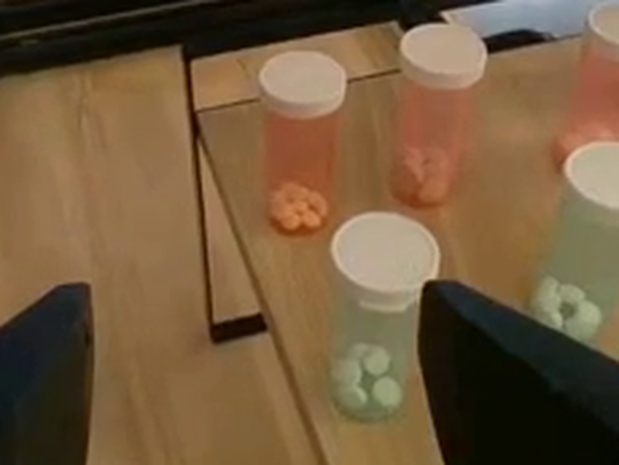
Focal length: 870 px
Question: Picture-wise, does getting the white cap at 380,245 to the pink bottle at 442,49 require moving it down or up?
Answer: up

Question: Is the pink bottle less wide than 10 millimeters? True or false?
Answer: false

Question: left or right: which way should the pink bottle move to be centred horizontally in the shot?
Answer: left

